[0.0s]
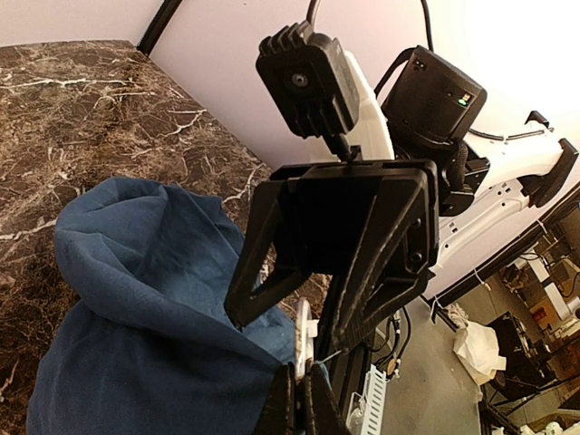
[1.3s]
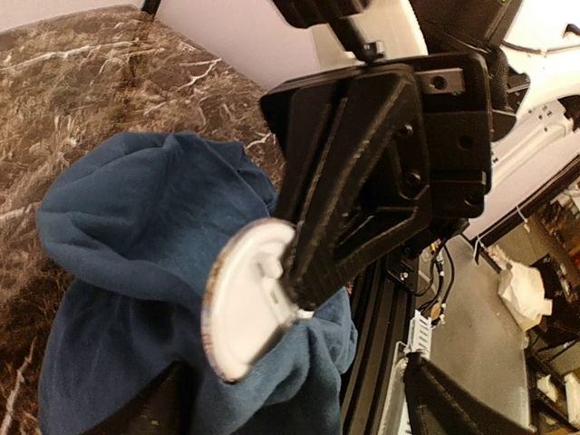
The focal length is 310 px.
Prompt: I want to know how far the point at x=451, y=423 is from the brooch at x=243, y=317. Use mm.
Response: 66 mm.

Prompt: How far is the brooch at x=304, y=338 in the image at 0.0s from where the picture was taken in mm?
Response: 93 mm.

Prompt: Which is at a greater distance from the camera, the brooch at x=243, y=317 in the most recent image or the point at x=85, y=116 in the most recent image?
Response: The point at x=85, y=116 in the most recent image.

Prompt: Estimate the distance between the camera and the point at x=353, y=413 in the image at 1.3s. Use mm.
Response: 275 mm.

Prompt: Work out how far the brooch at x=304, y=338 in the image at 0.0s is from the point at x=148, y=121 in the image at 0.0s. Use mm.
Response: 490 mm.

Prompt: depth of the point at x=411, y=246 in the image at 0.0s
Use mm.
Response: 152 mm.

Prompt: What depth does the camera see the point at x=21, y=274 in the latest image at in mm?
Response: 192 mm.

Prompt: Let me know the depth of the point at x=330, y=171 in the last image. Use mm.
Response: 89 mm.

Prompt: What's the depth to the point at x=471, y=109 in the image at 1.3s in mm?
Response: 104 mm.

